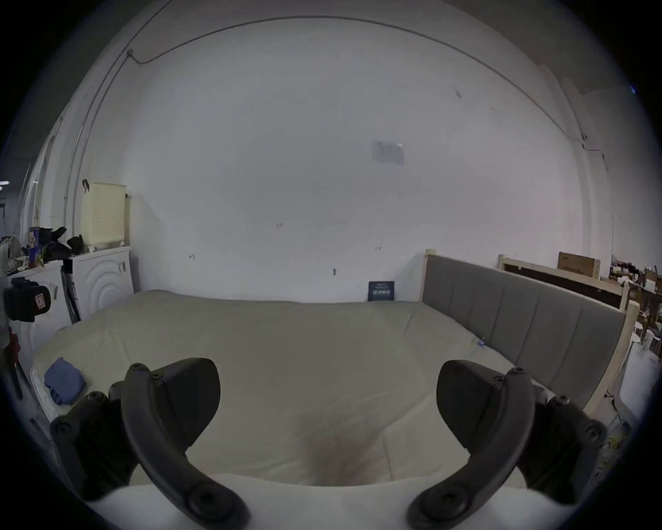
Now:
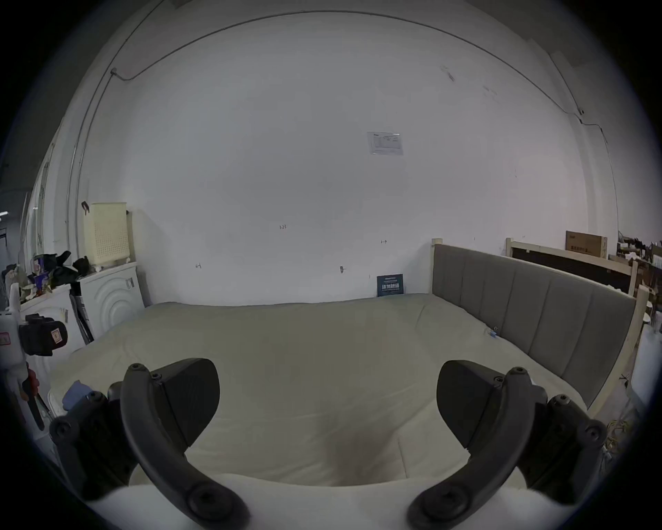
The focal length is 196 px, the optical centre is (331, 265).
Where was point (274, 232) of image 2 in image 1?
[271, 229]
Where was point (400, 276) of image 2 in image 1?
[392, 283]
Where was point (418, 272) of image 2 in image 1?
[410, 280]
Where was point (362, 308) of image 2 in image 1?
[352, 312]
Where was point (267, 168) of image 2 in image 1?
[270, 165]
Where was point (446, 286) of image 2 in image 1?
[436, 295]
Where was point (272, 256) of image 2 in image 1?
[266, 253]
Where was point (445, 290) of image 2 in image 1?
[435, 299]
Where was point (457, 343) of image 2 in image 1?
[444, 350]
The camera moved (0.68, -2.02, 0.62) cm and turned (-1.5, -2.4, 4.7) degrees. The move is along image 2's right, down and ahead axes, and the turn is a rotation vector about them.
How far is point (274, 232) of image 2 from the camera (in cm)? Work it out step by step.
Match in image 1: (271, 229)
Lens distortion: small
Without the rotation = (271, 229) rotated by (1.5, 2.4, -4.7) degrees = (277, 229)
Parallax in x = 277 - 274 = 3 px, too small to triangulate
Depth ≈ 113.5 cm
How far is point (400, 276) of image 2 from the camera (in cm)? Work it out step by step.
Match in image 1: (392, 283)
Lens distortion: small
Without the rotation = (392, 283) rotated by (1.5, 2.4, -4.7) degrees = (402, 273)
Parallax in y = 273 - 276 = -3 px, too small to triangulate
Depth ≈ 121.6 cm
